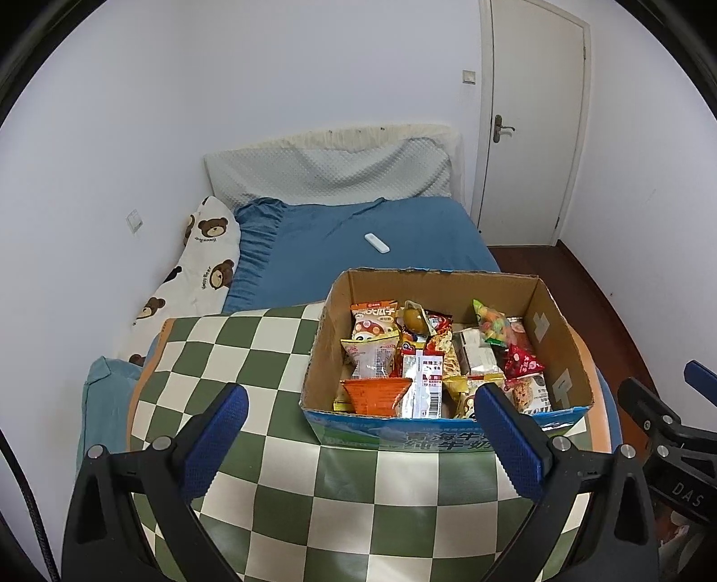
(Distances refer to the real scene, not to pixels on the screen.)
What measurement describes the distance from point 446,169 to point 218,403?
163.7cm

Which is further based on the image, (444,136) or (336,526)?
(444,136)

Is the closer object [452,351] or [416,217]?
[452,351]

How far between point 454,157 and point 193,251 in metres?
1.466

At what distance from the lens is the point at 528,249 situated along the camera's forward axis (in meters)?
1.873

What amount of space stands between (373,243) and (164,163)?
1.128 m

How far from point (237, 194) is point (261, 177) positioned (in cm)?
18.7

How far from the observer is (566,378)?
276 millimetres

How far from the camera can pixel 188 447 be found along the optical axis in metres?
0.061

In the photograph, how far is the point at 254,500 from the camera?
0.869 ft

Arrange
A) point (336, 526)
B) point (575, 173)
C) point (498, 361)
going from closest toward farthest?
point (336, 526) < point (498, 361) < point (575, 173)

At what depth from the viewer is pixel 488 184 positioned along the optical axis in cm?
159.2

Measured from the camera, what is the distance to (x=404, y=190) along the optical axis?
4.998ft

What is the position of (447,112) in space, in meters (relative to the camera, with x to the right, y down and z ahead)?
(0.502, -1.019, 1.280)

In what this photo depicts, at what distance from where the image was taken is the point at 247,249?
127.3cm

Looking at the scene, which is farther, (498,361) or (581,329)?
(581,329)

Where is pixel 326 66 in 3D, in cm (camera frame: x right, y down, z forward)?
(-17.0, -118.2, 109.6)

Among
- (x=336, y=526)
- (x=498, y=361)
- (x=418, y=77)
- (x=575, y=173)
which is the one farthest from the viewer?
(x=575, y=173)

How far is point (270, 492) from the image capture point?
275 millimetres

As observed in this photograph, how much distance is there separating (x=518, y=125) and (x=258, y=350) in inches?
71.81

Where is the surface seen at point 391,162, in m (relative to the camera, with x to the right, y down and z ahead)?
(0.183, -0.722, 1.434)

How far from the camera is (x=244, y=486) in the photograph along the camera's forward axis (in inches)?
10.95

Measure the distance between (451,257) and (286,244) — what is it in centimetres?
76.2
